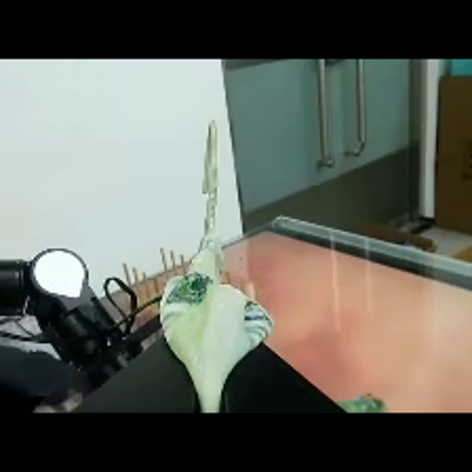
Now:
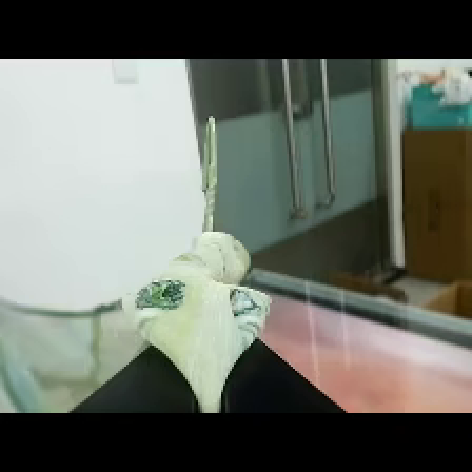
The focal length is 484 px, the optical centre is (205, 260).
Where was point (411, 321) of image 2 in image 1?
[437, 270]
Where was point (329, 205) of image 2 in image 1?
[359, 154]
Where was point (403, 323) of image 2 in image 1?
[428, 272]
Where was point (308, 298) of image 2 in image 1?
[333, 244]
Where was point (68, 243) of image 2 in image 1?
[92, 183]
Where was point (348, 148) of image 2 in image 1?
[382, 92]
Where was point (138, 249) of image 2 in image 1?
[161, 192]
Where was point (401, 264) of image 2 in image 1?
[430, 214]
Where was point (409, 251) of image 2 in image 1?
[439, 203]
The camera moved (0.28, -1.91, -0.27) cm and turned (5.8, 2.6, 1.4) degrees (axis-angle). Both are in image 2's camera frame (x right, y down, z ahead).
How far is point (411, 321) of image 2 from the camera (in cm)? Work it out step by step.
Same point in image 1: (437, 270)
Lens distortion: small
Corrected for the turn = (437, 270) rotated by (-5.8, -2.6, -1.4) degrees = (413, 313)
Parallax in y = 313 - 321 = -8 px, too small to triangulate
Depth ~ 107.5 cm
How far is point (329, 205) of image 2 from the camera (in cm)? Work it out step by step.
Same point in image 1: (359, 154)
Lens distortion: small
Corrected for the turn = (359, 154) rotated by (-5.8, -2.6, -1.4) degrees = (331, 202)
Parallax in y = 202 - 205 = -3 px, too small to triangulate
Depth ~ 247.0 cm
